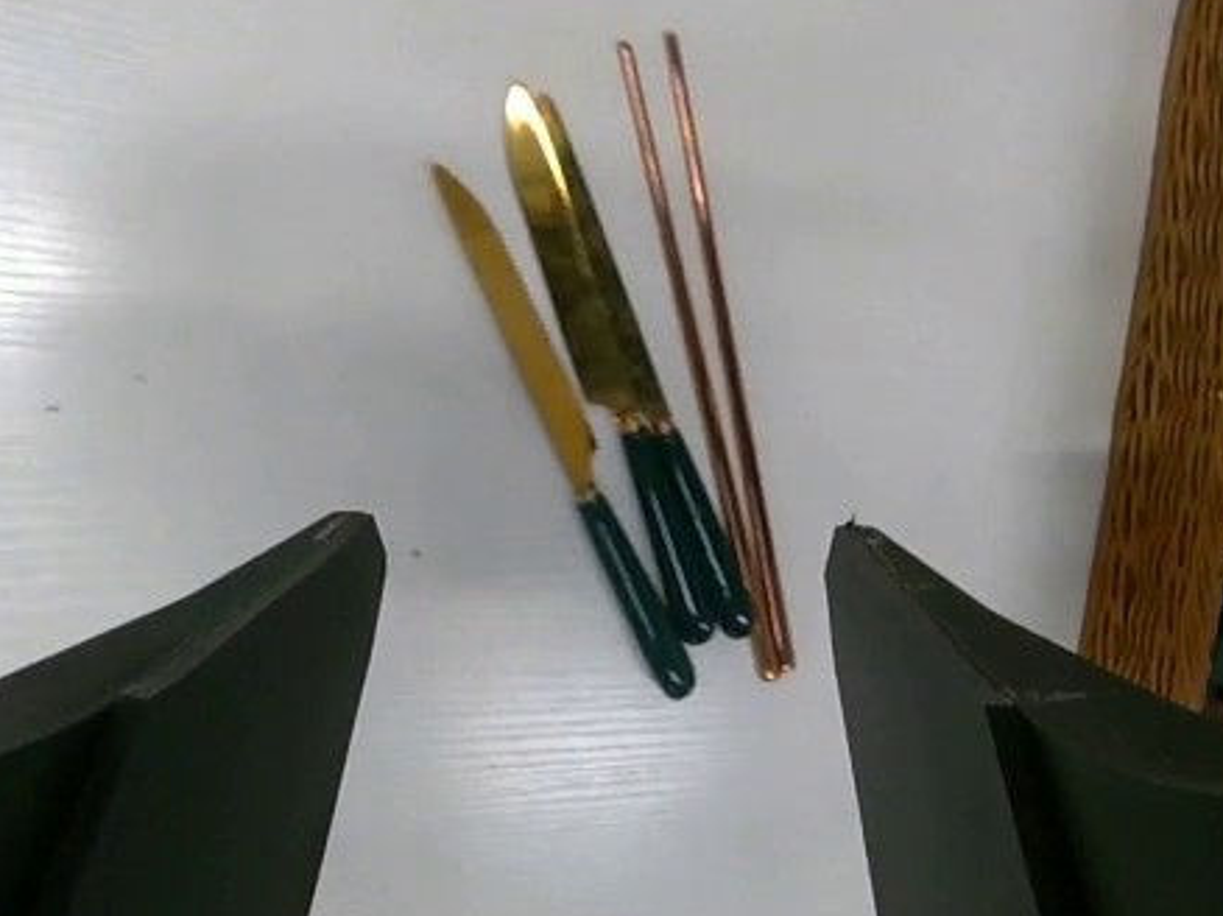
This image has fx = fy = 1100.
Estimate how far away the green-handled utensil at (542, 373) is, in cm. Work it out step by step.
True size ~ 19.1 cm
Edge pixels: (457, 177), (683, 694)
Size in pixels = sqrt((683 - 457)**2 + (694 - 177)**2) = 564 px
Distance from the camera = focal length * true size / size in pixels = 1100 * 19.1 / 564 = 37.3 cm
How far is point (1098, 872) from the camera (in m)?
0.06
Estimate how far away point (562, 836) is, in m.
0.38
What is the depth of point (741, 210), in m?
0.38
